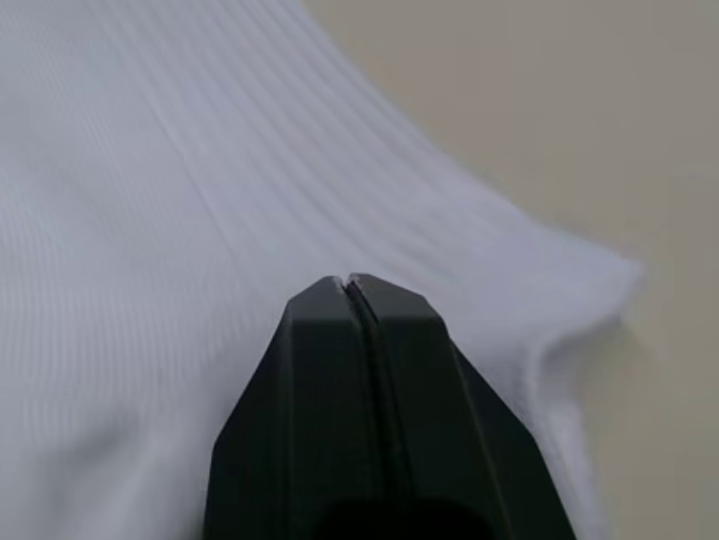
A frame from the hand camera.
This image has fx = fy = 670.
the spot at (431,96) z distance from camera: 0.127 m
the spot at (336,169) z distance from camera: 0.116 m
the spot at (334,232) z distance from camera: 0.110 m
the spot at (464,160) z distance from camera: 0.120 m
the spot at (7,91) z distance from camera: 0.111 m
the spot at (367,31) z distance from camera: 0.133 m
